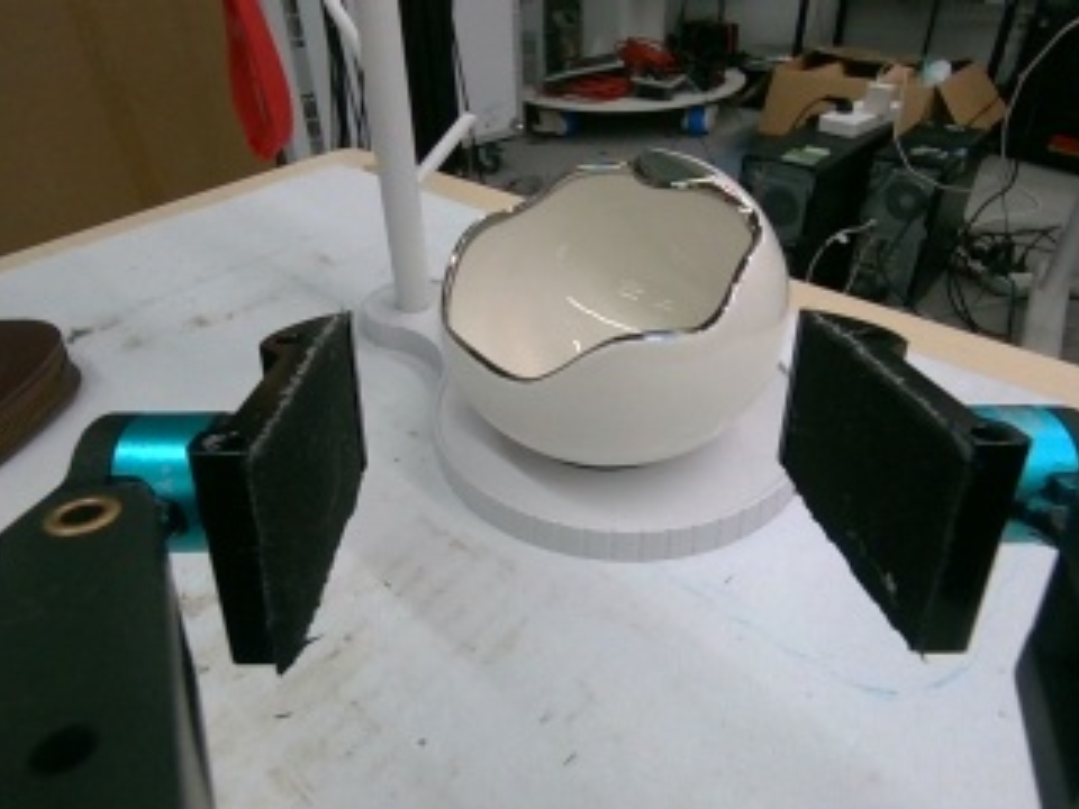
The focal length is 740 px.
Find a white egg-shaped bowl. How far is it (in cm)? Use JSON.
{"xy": [618, 284], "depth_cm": 32.6}
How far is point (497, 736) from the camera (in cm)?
22.0
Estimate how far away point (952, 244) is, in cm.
171.0
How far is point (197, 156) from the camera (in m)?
1.904
